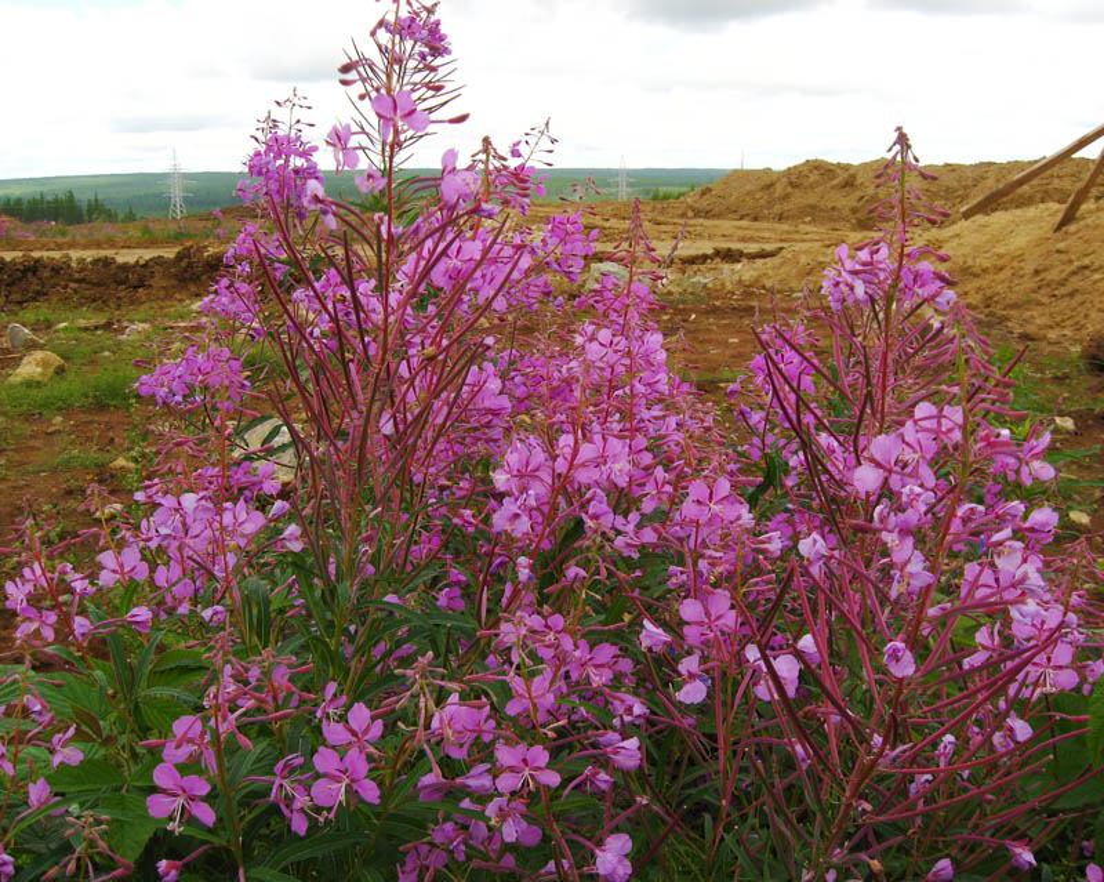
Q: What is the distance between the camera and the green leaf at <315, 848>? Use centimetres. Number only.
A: 50.9
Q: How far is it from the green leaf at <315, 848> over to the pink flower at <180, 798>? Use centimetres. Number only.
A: 6.5
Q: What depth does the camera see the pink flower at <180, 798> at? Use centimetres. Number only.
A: 48.4
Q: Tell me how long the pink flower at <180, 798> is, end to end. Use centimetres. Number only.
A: 3.2
